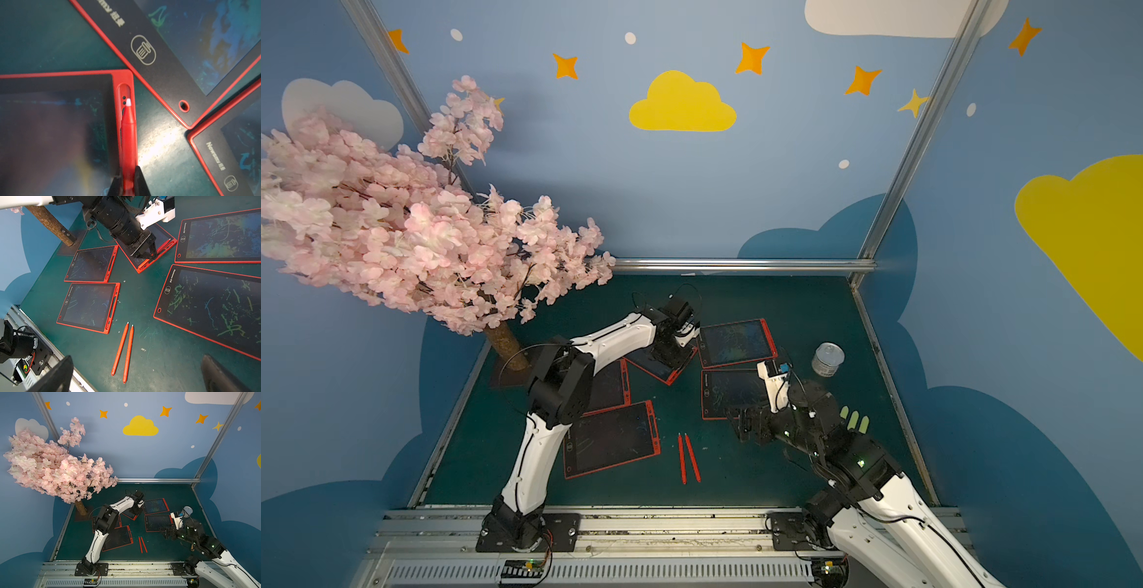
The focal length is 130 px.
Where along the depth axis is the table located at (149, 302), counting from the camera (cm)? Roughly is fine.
34 centimetres

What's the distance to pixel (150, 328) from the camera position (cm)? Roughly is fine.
32 centimetres

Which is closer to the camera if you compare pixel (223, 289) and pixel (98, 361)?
pixel (223, 289)

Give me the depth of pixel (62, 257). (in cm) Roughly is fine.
63 centimetres

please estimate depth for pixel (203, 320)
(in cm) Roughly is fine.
27 centimetres

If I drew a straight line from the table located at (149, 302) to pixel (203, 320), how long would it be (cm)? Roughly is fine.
13 centimetres

